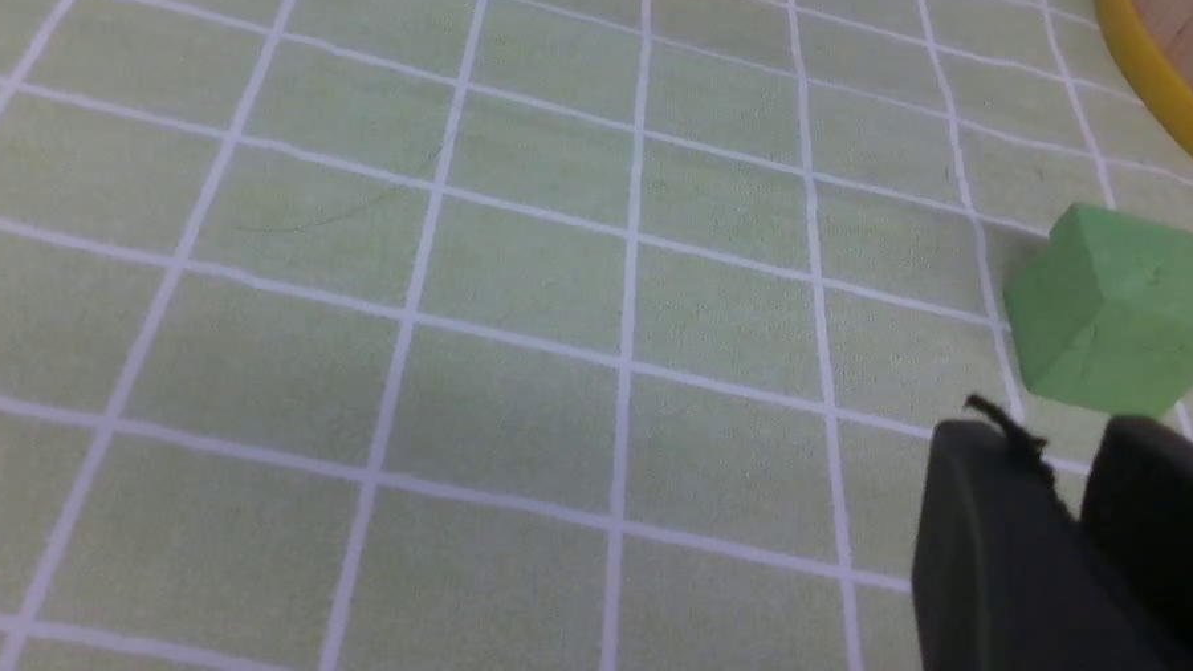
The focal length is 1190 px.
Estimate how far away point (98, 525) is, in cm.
20.7
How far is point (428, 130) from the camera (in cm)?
29.6
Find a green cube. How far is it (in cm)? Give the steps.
Location: (1118, 306)
Opposite edges: (1093, 410), (1147, 219)
Apparent size = sqrt((1147 - 1093)**2 + (410 - 219)**2) = 198 px
Actual size ~ 4.8 cm
Distance from the camera = focal length * actual size / apparent size = 1190 * 4.8 / 198 = 28.8 cm
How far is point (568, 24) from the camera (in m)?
0.342
